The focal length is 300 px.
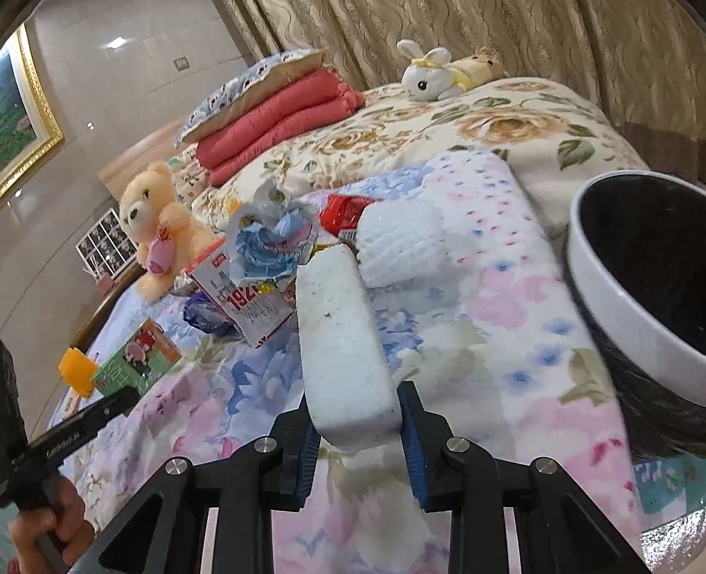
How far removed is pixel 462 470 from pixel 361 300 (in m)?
0.068

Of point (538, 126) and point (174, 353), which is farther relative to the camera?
point (538, 126)

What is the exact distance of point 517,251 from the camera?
0.645 ft

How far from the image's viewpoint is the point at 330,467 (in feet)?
0.446

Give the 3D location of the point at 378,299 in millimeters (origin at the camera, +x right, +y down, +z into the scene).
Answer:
(19, 9, 222)

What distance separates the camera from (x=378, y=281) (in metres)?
0.194

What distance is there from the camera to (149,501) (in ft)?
0.152

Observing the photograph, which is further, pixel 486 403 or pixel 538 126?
pixel 538 126

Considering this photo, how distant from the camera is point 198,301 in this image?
25.5 cm

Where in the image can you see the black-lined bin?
(665, 307)

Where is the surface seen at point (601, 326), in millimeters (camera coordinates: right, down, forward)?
(132, 18, 119)

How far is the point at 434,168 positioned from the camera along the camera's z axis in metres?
0.372

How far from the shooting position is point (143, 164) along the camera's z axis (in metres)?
1.030

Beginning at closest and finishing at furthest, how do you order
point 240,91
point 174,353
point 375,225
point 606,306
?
point 606,306
point 375,225
point 174,353
point 240,91

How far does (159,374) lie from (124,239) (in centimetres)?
107.6

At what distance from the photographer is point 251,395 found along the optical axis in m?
0.199

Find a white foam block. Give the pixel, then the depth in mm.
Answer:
(344, 346), 99 mm

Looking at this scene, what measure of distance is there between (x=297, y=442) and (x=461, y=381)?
10.0 cm
